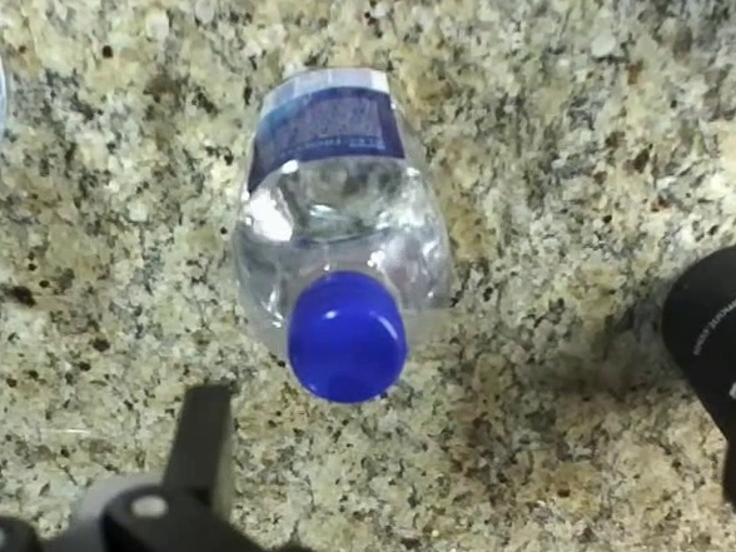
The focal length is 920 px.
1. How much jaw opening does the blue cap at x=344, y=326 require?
2.9 centimeters wide.
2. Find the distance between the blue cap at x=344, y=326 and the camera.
Estimated at 22.9 centimeters.
